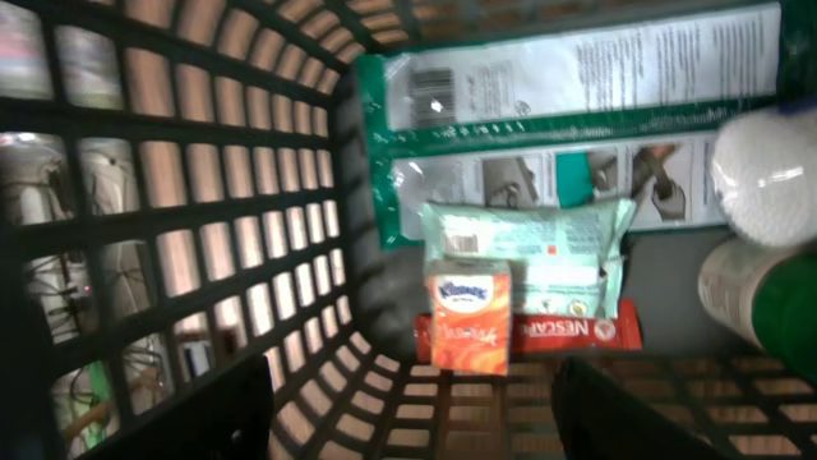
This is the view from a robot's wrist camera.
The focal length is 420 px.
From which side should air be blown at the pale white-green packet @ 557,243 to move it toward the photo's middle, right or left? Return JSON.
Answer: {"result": "right"}
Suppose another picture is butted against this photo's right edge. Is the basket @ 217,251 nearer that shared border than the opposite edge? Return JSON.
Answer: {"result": "no"}
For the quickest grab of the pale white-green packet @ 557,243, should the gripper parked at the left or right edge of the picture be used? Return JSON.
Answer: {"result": "right"}
